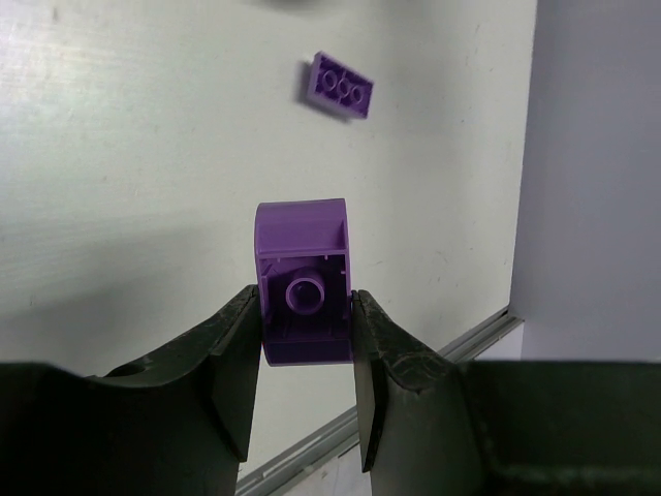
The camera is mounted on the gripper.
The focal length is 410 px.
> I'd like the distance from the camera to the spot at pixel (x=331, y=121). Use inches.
About 13.6 inches
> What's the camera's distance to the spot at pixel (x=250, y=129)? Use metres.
About 0.295 metres
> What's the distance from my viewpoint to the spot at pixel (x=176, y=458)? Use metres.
About 0.064 metres
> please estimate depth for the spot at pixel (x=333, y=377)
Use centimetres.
About 41.1 centimetres
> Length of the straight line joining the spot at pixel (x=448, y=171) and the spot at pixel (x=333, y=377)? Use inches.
About 10.9 inches
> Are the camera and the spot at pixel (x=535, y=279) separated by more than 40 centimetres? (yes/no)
Yes
